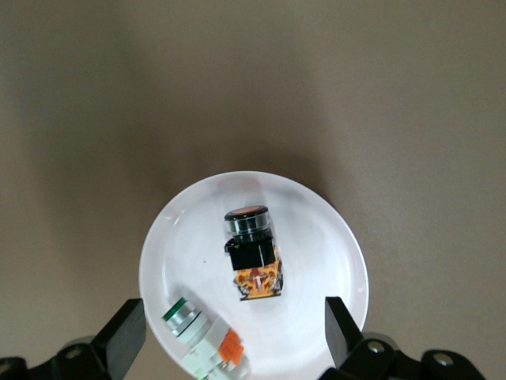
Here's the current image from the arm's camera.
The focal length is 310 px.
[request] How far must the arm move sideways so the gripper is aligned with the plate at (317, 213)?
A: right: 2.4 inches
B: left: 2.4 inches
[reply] A
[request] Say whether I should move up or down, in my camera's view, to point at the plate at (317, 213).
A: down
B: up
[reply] B
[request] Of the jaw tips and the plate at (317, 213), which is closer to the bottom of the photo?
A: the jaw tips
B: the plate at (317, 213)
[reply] A
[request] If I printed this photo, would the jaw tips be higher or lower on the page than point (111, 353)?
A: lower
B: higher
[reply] B
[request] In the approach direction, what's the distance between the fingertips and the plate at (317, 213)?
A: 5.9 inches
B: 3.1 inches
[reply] B
